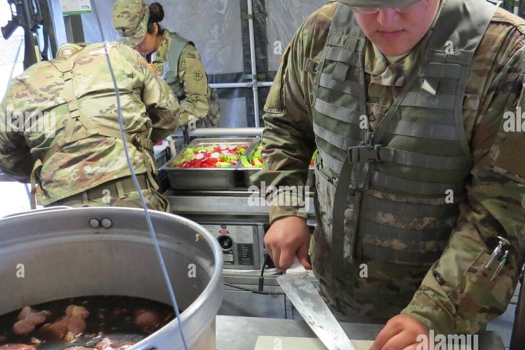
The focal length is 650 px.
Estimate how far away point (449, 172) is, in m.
1.15
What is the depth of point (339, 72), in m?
1.22
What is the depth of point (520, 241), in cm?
107.9
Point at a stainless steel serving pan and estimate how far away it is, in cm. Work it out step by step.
Location: (203, 174)
Opposite edges: (167, 177), (238, 162)
Apparent span = sqrt((238 - 167)^2 + (177 - 162)^2) = 73 px
True span ≈ 25.1 cm
Depth = focal length * true span / apparent span = 650 * 25.1 / 73 = 223.5 cm
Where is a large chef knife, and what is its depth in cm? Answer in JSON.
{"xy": [318, 317], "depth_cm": 113.5}
